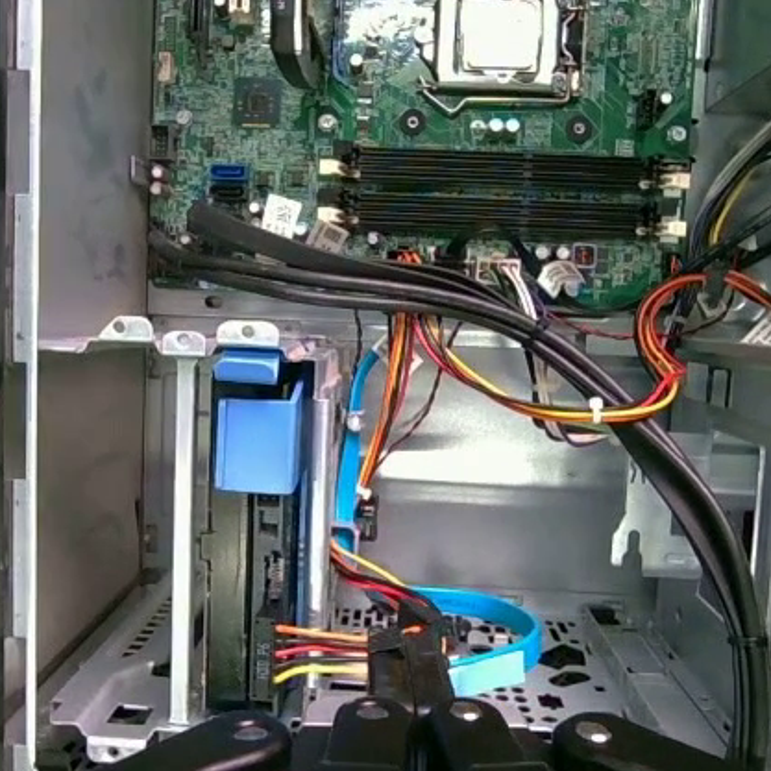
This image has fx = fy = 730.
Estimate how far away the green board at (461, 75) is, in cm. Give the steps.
Real size ≈ 24.2 cm
Opposite edges: (156, 75), (692, 75)
Size in the image = 692 − 156 = 536 px
Distance from the camera = focal length × real size ÷ size in the image = 730 × 24.2 ÷ 536 = 33.0 cm
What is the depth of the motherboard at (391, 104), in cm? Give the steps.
Real size ≈ 24.4 cm
Opposite edges: (155, 97), (690, 115)
Size in the image = √((690 − 155)² + (115 − 97)²) = 535 px
Distance from the camera = focal length × real size ÷ size in the image = 730 × 24.4 ÷ 535 = 33.3 cm
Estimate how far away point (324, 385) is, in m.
0.221
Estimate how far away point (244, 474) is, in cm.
20.4
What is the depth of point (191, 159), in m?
0.337
